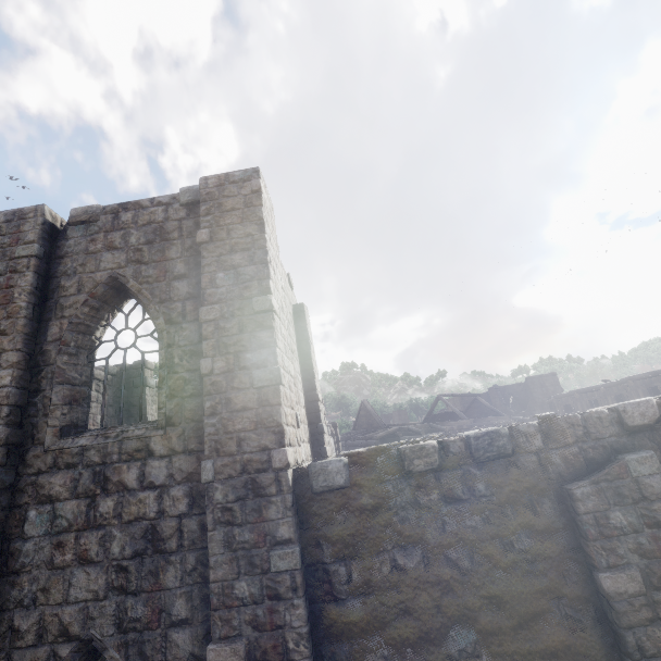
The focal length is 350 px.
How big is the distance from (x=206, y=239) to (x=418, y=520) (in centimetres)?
613

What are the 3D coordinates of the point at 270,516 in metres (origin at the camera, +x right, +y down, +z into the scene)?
(-0.89, 2.75, 5.10)

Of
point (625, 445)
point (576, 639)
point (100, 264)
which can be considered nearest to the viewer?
point (576, 639)

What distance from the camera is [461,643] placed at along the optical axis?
15.5 feet

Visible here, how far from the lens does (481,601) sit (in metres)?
4.85

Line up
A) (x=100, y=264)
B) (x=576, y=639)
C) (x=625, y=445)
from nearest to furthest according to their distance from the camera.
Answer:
(x=576, y=639)
(x=625, y=445)
(x=100, y=264)

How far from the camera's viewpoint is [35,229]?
23.7ft

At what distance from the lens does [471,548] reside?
5063mm

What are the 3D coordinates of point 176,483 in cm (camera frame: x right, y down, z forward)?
(-251, 249, 564)

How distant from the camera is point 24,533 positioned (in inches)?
217

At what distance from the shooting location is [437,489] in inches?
210

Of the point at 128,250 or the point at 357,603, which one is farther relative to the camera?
the point at 128,250

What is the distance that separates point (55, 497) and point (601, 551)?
8.24 m

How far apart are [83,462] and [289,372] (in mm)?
3776

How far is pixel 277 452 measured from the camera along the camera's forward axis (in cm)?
538

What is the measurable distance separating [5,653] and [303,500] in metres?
4.74

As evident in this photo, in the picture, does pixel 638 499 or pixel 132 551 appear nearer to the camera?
pixel 638 499

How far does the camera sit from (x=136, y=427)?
20.0 feet

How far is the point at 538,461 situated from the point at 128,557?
21.3ft

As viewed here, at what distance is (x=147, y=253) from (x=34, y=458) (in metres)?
4.17

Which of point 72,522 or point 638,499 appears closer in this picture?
point 638,499

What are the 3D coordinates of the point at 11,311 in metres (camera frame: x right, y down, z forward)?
(-6.05, -0.36, 6.58)

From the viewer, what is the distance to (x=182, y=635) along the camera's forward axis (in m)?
4.94
